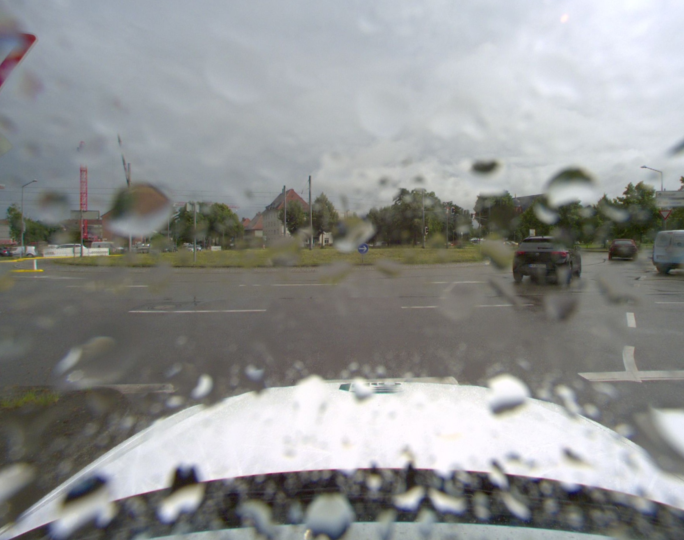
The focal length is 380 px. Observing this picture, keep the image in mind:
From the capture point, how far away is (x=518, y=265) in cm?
1207

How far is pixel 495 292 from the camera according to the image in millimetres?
10076

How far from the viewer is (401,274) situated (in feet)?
49.1

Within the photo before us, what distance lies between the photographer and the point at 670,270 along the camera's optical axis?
1523cm

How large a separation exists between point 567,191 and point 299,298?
2422 inches

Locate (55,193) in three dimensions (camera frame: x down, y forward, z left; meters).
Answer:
(-0.60, 3.12, 2.27)

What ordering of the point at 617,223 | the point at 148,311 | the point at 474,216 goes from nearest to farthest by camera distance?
1. the point at 148,311
2. the point at 617,223
3. the point at 474,216

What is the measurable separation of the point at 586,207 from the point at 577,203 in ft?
5.00

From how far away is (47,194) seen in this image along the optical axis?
9.93 ft

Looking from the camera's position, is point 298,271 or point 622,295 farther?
point 298,271

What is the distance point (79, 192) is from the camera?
3.11 metres

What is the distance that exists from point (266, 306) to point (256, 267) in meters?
10.4

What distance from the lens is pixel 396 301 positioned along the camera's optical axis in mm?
8873

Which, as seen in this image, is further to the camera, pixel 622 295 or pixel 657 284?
pixel 657 284

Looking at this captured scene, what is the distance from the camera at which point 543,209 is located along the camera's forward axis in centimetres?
6811

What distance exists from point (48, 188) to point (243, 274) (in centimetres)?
1335

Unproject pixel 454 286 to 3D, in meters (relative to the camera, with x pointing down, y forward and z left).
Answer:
(0.47, 11.25, -3.42)

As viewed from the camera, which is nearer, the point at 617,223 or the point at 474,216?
the point at 617,223

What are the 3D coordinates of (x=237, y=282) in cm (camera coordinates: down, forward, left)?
(39, 1346, 359)

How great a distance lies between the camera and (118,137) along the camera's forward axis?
3.16m

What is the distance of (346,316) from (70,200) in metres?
5.09

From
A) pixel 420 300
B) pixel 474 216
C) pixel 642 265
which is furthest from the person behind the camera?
pixel 474 216

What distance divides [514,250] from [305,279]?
24.2 feet
